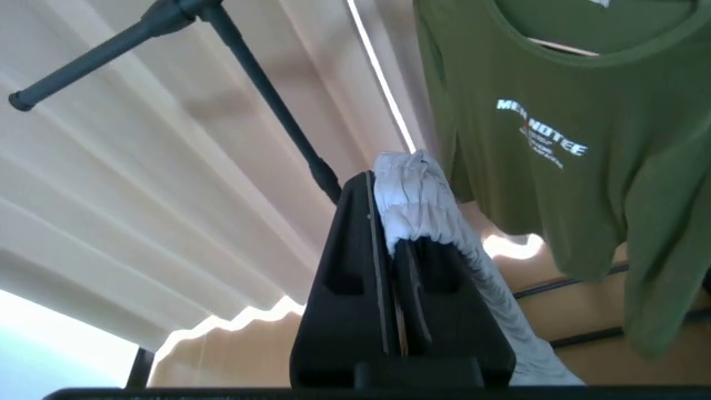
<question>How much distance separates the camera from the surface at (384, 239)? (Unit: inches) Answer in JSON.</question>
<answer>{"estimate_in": 4.4}</answer>
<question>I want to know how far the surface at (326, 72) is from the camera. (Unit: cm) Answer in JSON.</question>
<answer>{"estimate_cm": 70.4}</answer>
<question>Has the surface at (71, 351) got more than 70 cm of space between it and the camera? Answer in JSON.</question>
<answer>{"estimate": true}</answer>
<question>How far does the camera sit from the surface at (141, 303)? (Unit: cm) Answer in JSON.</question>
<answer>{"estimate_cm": 130.9}</answer>
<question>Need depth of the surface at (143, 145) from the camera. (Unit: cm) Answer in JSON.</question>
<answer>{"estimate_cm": 79.9}</answer>
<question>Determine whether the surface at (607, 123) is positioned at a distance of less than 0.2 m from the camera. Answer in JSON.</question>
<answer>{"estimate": false}</answer>
